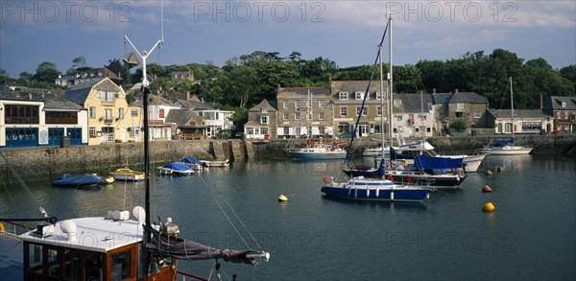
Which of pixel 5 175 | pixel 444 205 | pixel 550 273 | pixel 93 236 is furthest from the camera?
pixel 5 175

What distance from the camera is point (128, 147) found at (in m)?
57.2

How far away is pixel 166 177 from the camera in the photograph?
49.8 m

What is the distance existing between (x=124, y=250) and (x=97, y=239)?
0.81 metres

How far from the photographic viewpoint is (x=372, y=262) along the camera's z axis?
842 inches

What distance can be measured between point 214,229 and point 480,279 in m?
14.1

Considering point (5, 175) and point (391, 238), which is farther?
point (5, 175)

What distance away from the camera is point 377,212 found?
31.6m

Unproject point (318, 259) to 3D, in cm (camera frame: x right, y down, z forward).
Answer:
(137, 538, 2173)

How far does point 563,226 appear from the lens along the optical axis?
25375 mm

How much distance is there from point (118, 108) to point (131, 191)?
26651 mm

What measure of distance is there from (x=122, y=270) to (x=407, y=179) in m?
30.8

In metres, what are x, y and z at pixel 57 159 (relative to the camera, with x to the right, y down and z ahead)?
(-23.70, 1.97, 49.31)

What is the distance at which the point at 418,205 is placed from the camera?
33.5m

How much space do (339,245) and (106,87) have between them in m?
48.0

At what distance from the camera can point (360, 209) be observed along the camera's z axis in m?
32.6

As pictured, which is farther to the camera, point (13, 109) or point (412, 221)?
point (13, 109)

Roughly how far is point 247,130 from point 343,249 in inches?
2259

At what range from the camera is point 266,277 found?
19.6 meters

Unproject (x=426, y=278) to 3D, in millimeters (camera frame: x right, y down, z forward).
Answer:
(5558, 5538, 19250)

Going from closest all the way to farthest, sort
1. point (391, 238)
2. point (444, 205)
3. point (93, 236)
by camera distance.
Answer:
point (93, 236) → point (391, 238) → point (444, 205)

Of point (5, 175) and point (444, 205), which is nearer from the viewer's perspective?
point (444, 205)

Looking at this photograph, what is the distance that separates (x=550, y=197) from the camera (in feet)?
114
